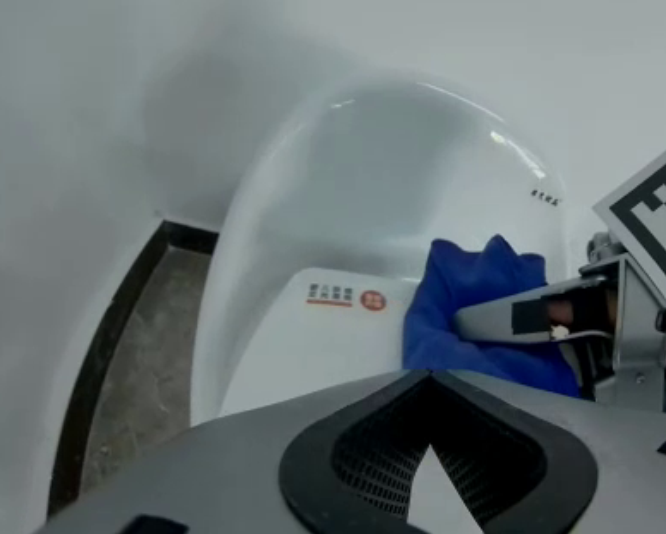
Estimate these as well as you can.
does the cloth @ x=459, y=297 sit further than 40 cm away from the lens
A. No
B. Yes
A
